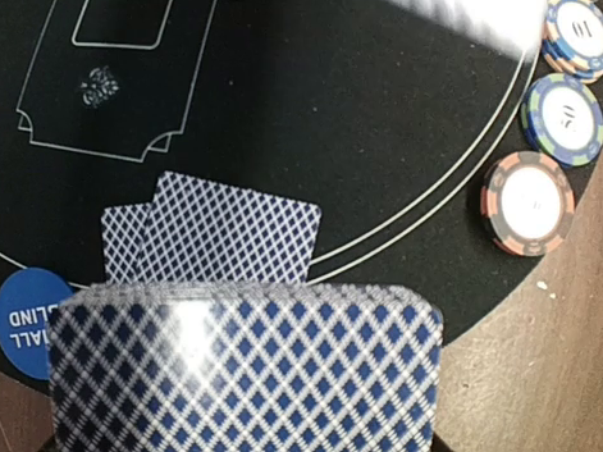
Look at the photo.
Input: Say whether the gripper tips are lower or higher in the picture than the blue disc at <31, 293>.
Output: lower
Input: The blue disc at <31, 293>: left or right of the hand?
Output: left
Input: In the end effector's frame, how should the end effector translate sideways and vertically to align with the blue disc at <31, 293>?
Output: 9.1cm left, then 2.3cm down
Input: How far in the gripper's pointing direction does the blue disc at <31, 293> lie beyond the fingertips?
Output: ~6.7cm
